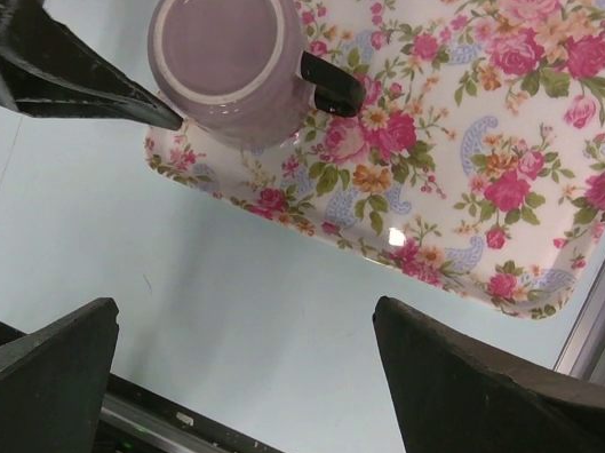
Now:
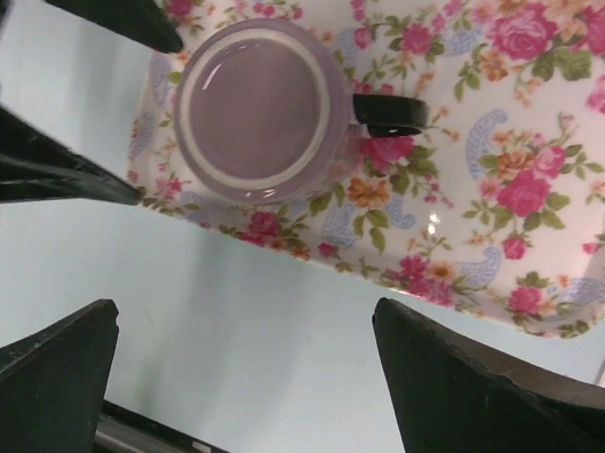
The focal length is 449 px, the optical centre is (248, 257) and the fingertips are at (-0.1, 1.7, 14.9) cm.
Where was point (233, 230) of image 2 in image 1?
[244, 202]
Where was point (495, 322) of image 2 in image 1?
[477, 301]
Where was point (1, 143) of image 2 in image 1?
[69, 71]
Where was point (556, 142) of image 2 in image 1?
[537, 148]
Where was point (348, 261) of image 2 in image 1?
[348, 239]
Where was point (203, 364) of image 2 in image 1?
[197, 332]
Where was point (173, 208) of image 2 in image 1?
[186, 177]
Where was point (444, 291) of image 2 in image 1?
[433, 272]
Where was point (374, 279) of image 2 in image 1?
[372, 257]
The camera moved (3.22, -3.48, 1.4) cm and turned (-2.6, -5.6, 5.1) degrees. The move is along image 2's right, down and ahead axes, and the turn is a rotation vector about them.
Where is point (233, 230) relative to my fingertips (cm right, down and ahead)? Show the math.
In image 1: (244, 202)
Lens distortion: small
With the camera's turn undone = (244, 202) rotated by (2.6, 5.6, -5.1) degrees = (282, 180)
Shift in y = 180 - 230 = -50 px
Pixels from centre = 180 - 257 = -77 px
Depth = (focal length * move down - pixels from centre * move ahead) / shift = (449 * (-3.48) - (-77) * 1.4) / (-50) = (-1562.52 - (-107.8)) / (-50) = -1454.72 / (-50) = 29.1 cm
Right of the camera = (x - centre x) * depth / focal length = (233 - 248) * 29.1 / 449 = -1.0 cm
Down from the camera = (y - centre y) * depth / focal length = (230 - 257) * 29.1 / 449 = -1.7 cm
Offset = (right, down, depth) - fingertips = (-1.0, -1.7, 29.1) - (-0.1, 1.7, 14.9) = (-0.9, -3.4, 14.2) cm
Between the fingers? no
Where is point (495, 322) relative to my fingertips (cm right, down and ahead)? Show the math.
In image 1: (477, 301)
Lens distortion: small
With the camera's turn undone = (477, 301) rotated by (2.6, 5.6, -5.1) degrees = (537, 259)
Shift in y = 259 - 322 = -63 px
Pixels from centre = 259 - 257 = 2 px
Depth = (focal length * move down - pixels from centre * move ahead) / shift = (449 * (-3.48) - 2 * 1.4) / (-63) = (-1562.52 - 2.8) / (-63) = -1565.32 / (-63) = 24.8 cm
Right of the camera: about 13.8 cm
Down from the camera: about 3.6 cm
Offset = (right, down, depth) - fingertips = (13.8, 3.6, 24.8) - (-0.1, 1.7, 14.9) = (13.9, 1.9, 9.9) cm
Between the fingers? no
